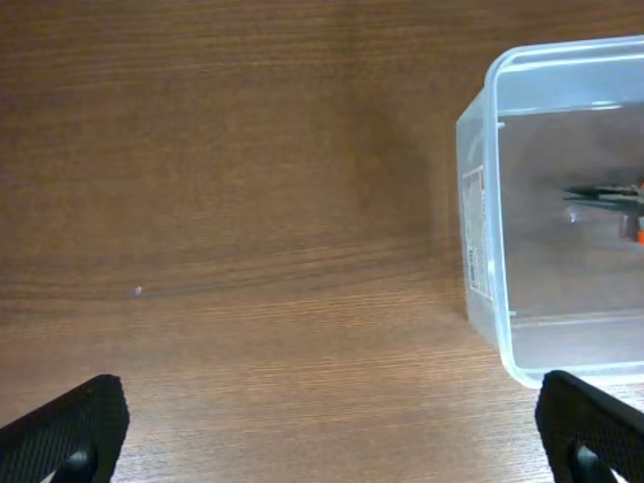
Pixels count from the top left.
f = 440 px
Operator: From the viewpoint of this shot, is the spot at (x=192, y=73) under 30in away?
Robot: yes
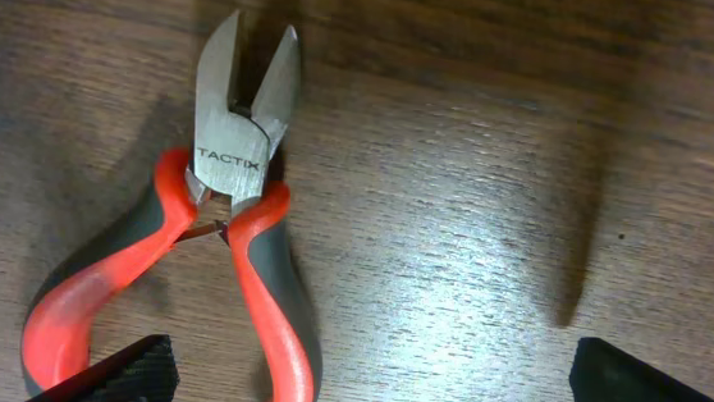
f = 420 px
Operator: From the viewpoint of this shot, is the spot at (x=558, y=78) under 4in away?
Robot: yes
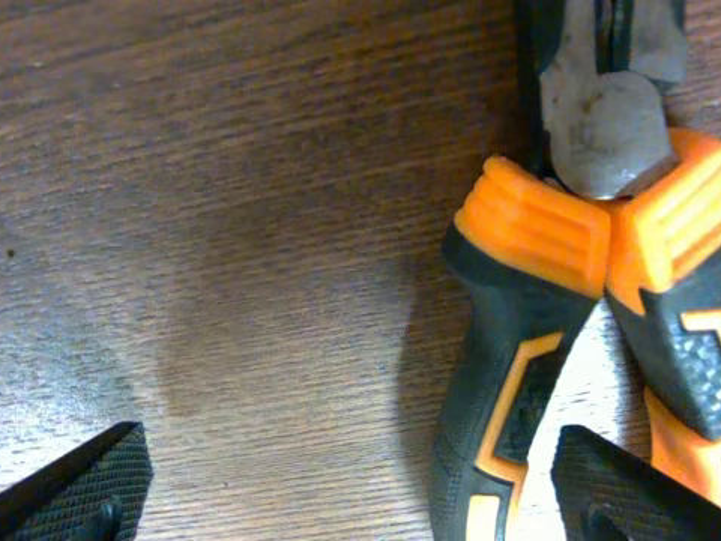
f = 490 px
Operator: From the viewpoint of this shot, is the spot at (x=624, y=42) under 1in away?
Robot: no
